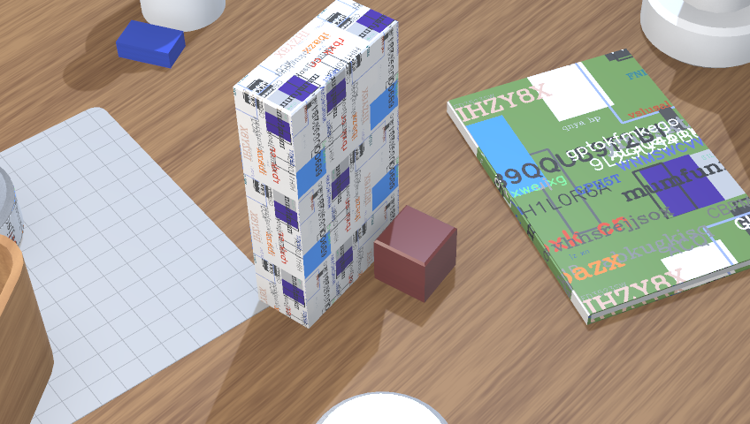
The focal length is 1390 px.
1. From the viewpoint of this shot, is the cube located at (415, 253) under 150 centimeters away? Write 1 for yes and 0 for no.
1
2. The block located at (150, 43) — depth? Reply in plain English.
Close to 94.8 centimeters.
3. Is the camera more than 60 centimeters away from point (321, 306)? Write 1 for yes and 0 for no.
1
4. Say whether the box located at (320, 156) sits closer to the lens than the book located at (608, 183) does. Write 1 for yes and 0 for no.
1
